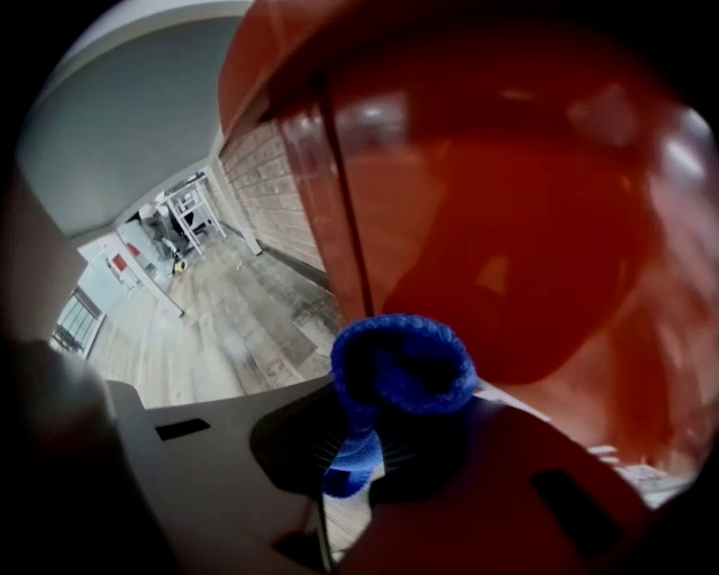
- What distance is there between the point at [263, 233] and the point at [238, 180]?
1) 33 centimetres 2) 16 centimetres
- 1)
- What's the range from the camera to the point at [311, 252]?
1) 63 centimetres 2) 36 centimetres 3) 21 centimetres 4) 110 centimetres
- 1)
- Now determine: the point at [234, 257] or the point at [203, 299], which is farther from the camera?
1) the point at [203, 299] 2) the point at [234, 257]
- 2)
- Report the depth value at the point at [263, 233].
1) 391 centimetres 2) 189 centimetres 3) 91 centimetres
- 3)
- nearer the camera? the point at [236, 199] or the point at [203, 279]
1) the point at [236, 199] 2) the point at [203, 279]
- 1)
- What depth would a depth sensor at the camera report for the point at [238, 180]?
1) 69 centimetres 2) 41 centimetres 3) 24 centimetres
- 1)
